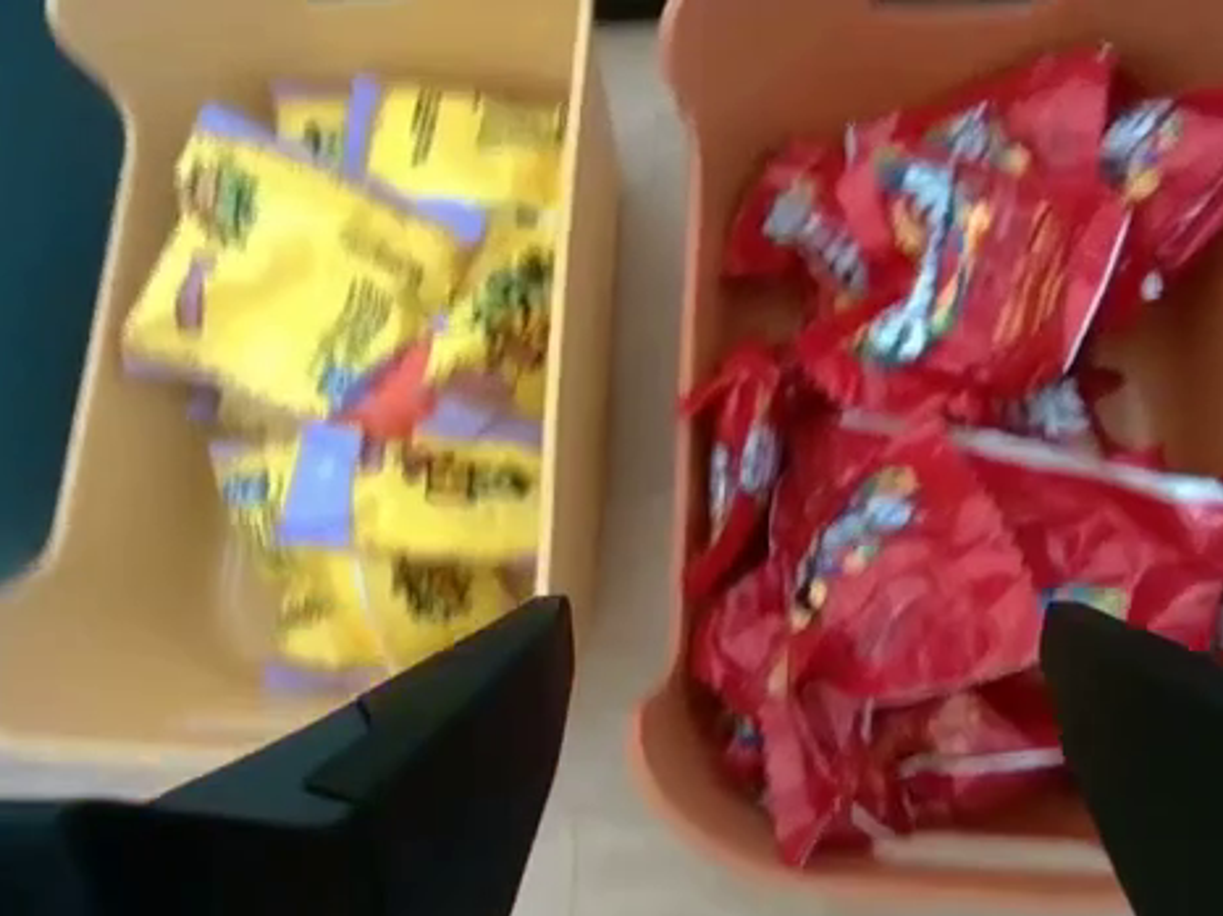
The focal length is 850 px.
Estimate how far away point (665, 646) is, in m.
0.24
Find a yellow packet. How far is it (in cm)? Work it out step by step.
Position in the image: (303, 276)
Opposite edges: (259, 398), (333, 174)
Span in the image = √((333 - 259)² + (398 - 174)²) = 236 px
Actual span ≈ 6.5 cm
Depth = focal length × actual span / span in the image = 850 × 6.5 / 236 = 23.4 cm
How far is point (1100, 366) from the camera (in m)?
0.23
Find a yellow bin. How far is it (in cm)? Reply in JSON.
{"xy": [77, 665], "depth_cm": 20.2}
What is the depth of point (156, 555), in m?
0.23
